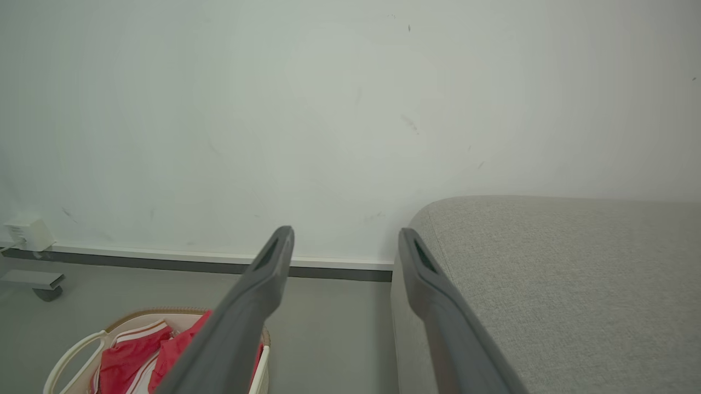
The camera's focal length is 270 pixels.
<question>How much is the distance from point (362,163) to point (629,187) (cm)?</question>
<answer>61.2</answer>
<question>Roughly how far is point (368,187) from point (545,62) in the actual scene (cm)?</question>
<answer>40.7</answer>
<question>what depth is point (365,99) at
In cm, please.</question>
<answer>51.9</answer>
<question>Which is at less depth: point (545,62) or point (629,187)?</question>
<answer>point (545,62)</answer>
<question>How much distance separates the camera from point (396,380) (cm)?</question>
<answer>52.6</answer>
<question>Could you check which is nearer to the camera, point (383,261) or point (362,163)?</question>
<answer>point (362,163)</answer>
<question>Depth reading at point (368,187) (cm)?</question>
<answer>61.4</answer>
